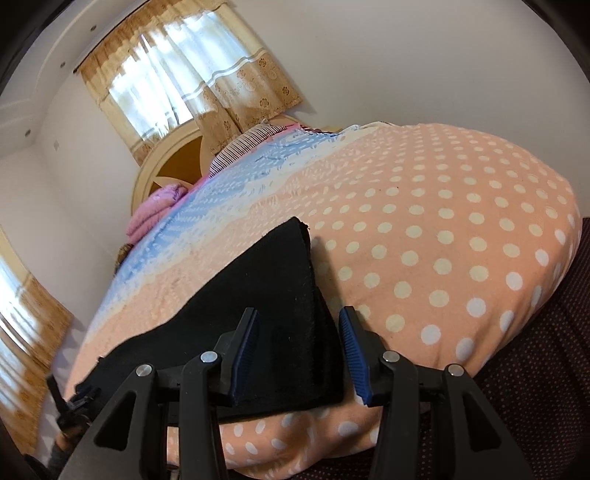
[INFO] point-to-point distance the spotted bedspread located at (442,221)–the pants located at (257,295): 13cm.
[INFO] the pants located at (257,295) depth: 16cm.
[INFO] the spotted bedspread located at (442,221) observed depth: 12cm.
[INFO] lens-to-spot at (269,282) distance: 16cm.
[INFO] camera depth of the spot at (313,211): 22cm.
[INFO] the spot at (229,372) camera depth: 7cm.
